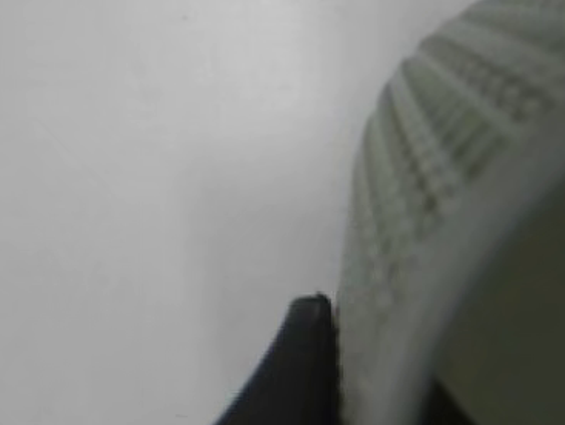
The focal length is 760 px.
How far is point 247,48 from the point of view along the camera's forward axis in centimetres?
22.0

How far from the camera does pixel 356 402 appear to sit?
99 mm

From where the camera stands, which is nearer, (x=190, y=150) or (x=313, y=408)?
(x=313, y=408)

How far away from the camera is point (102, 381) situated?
256 millimetres

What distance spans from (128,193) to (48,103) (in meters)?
0.035

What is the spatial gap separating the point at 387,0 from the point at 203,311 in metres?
0.113

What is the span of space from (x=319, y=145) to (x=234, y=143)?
26 mm

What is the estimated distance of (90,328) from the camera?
9.87 inches

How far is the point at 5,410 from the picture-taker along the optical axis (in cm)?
26.1

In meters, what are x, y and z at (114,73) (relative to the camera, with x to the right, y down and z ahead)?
(-0.050, -0.041, 0.225)

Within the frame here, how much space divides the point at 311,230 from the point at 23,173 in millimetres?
89

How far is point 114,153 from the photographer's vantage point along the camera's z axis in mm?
233

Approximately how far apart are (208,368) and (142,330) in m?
0.025

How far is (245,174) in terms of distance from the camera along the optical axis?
23.2 centimetres

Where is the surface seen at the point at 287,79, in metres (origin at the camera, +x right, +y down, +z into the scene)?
(0.001, -0.039, 0.222)

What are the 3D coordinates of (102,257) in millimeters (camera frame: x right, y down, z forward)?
(-56, 14, 243)

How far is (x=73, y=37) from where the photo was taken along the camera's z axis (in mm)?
223

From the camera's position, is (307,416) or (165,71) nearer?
(307,416)

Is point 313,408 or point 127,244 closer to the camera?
point 313,408

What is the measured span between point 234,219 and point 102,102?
53 millimetres

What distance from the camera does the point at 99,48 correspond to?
0.732 feet
